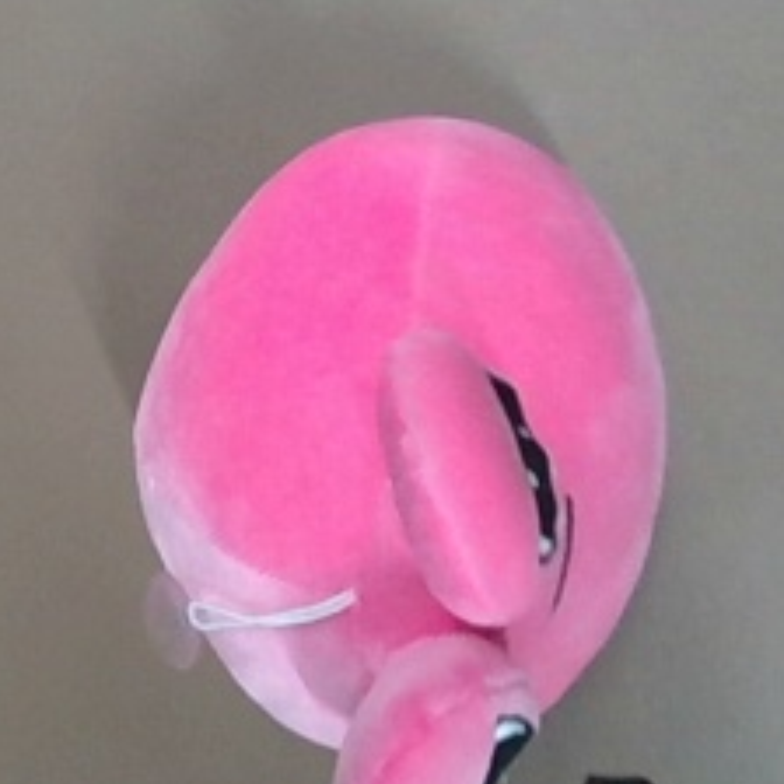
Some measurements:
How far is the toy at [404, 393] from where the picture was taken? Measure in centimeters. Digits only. 27.4
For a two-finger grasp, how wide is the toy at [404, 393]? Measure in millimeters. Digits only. 149
